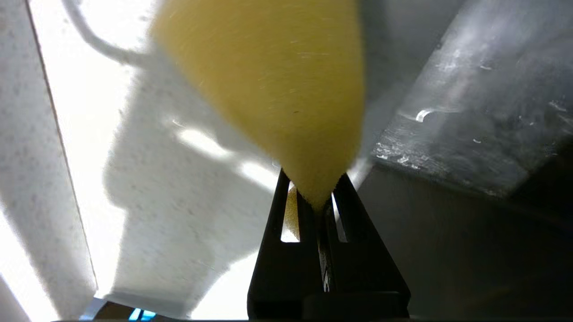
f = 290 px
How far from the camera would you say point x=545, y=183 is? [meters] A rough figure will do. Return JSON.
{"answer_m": 0.39}

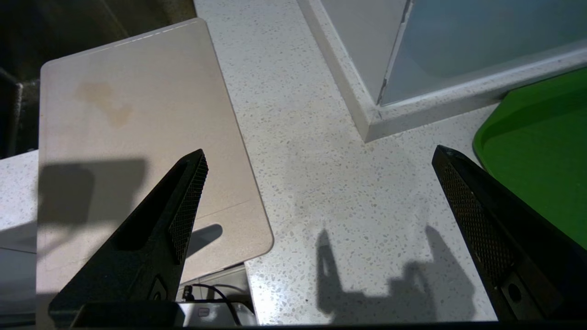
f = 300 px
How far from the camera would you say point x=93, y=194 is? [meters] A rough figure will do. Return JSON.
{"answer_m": 0.35}

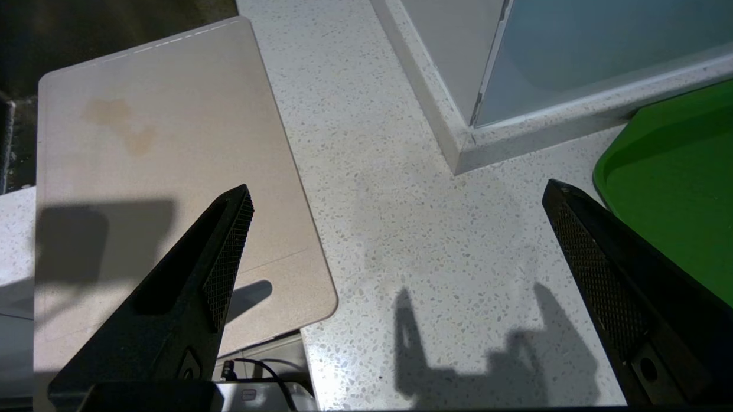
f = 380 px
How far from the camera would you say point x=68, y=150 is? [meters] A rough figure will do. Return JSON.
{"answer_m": 0.40}

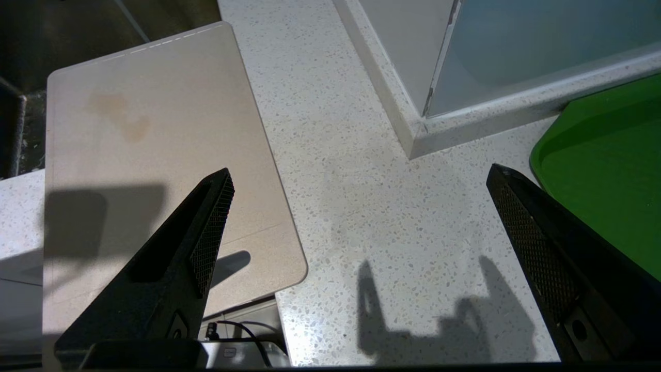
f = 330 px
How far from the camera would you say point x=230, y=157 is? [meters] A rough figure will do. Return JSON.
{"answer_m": 0.37}

